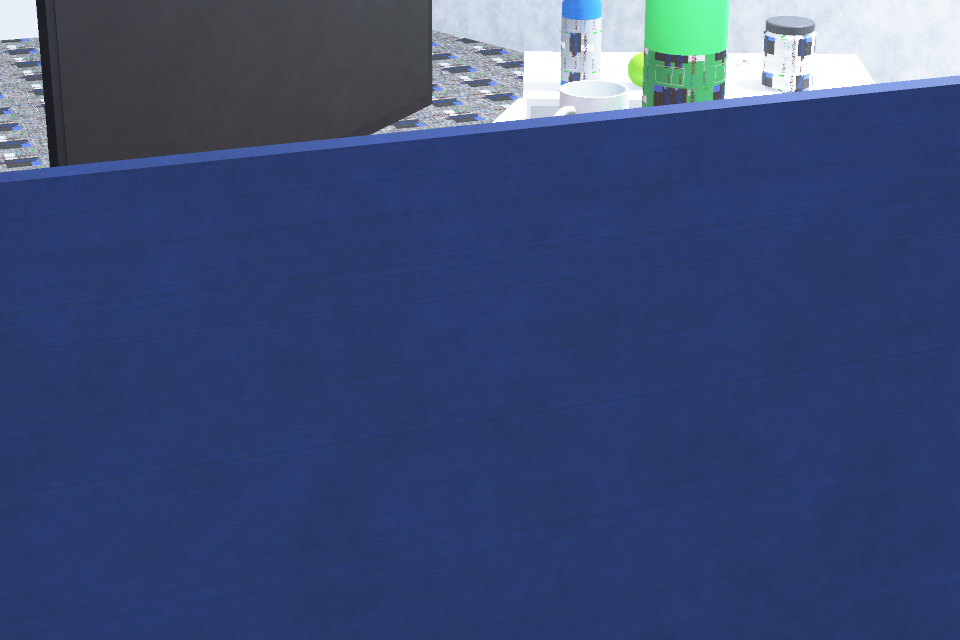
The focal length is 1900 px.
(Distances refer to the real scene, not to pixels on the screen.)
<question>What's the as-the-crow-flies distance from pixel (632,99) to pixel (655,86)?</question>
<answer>That's roughly 0.99 meters.</answer>
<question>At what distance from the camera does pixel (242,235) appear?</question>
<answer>Approximately 1.15 meters.</answer>
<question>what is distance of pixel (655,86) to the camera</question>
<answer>Maybe 2.01 meters.</answer>
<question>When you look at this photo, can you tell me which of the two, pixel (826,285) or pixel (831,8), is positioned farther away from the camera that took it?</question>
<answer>Pixel (831,8) is the farther one.</answer>
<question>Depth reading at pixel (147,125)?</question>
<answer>Approximately 1.42 meters.</answer>
